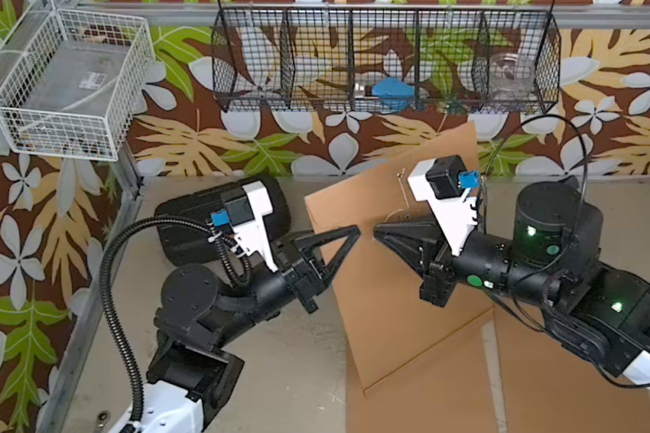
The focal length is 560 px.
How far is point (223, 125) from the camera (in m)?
1.17
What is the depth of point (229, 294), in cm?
57.4
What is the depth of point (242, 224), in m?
0.59
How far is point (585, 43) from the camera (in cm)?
101.3
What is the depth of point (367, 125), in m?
1.16
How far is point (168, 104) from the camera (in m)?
1.12
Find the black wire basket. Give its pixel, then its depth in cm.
(359, 50), 99.1 cm
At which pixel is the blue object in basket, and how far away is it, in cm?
(393, 93), 95.8 cm
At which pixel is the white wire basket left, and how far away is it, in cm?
(88, 74), 88.5 cm
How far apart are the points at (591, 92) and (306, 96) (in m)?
0.56
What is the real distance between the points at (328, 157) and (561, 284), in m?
0.80
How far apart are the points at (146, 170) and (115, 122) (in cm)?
44.9
